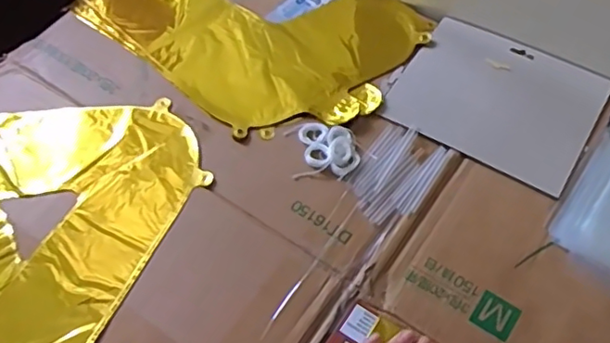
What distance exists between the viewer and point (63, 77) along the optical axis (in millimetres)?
671

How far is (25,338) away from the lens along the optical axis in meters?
0.50

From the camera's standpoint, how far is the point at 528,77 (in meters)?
0.65

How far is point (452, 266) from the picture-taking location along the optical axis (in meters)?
0.53

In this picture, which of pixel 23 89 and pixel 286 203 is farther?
pixel 23 89

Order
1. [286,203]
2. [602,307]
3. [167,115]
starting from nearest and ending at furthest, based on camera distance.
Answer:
[602,307] < [286,203] < [167,115]

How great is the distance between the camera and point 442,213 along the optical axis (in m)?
0.56

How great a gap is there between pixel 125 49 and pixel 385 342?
1.450 feet

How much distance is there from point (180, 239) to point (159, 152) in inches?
4.04

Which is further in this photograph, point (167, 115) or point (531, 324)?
point (167, 115)

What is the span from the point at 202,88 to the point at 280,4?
15.3 cm

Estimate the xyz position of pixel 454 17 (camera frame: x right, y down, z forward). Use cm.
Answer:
(17.6, -18.2, 71.1)

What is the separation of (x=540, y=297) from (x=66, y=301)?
41.7cm

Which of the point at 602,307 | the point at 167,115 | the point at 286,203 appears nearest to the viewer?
the point at 602,307

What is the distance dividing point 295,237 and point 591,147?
1.002 feet

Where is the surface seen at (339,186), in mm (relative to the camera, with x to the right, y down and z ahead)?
(33, 15, 573)

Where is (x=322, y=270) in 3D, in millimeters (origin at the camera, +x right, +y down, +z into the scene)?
(15, 89, 530)

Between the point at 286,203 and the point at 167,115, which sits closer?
the point at 286,203

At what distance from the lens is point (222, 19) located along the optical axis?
0.70 meters

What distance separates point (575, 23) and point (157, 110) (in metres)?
0.46

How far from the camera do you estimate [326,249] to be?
0.54 m

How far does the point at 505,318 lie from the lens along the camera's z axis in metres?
0.50

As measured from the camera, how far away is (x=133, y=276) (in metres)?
0.54
